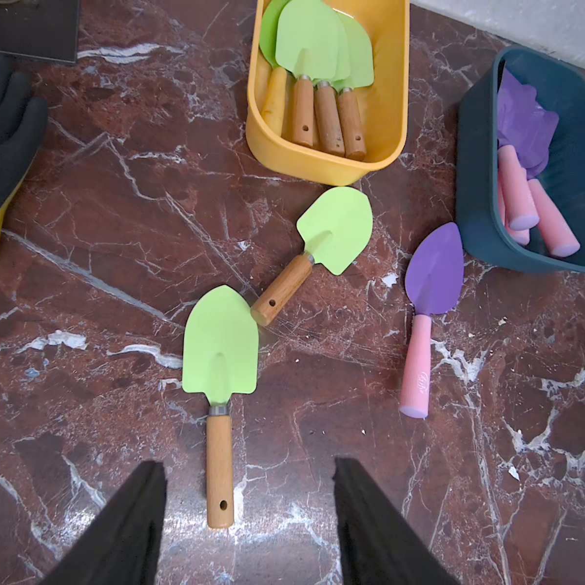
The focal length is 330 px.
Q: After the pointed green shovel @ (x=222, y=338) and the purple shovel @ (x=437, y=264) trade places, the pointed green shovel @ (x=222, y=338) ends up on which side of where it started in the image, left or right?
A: right
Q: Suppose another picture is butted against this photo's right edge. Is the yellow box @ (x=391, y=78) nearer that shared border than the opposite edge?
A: yes
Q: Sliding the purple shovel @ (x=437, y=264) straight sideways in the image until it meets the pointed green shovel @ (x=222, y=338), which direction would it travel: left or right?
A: left
